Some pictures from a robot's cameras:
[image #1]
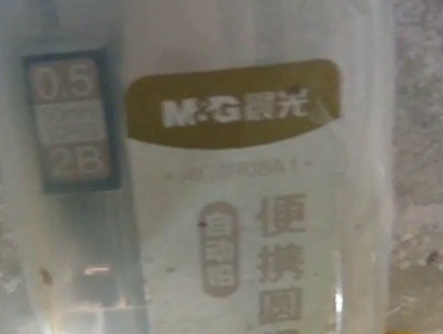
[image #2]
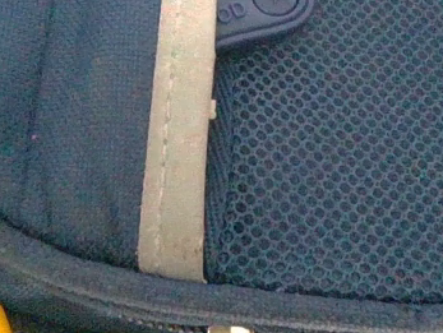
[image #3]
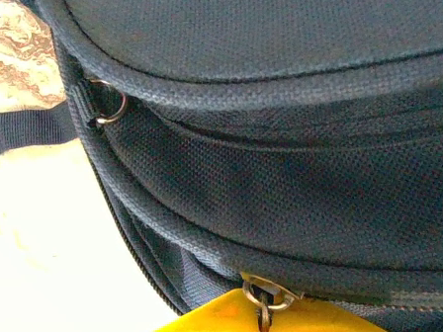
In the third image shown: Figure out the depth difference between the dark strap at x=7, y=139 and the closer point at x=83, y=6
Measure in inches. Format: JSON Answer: {"result_in": 6.1}
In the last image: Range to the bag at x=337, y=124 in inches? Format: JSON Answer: {"result_in": 3.0}
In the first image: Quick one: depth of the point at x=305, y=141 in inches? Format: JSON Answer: {"result_in": 2.6}
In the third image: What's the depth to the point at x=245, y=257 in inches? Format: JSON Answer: {"result_in": 3.1}
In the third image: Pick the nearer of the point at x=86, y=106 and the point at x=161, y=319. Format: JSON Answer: {"result": "point at x=86, y=106"}
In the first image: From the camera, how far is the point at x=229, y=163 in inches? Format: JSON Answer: {"result_in": 2.5}
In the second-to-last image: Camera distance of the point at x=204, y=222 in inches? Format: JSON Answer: {"result_in": 3.6}
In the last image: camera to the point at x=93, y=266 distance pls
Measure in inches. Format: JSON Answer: {"result_in": 8.7}
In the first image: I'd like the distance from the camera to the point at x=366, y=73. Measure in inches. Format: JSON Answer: {"result_in": 2.9}
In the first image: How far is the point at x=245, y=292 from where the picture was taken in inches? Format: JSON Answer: {"result_in": 2.8}
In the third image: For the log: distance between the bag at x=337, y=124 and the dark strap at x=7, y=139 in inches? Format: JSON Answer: {"result_in": 8.9}
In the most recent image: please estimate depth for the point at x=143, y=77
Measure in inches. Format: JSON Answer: {"result_in": 3.1}
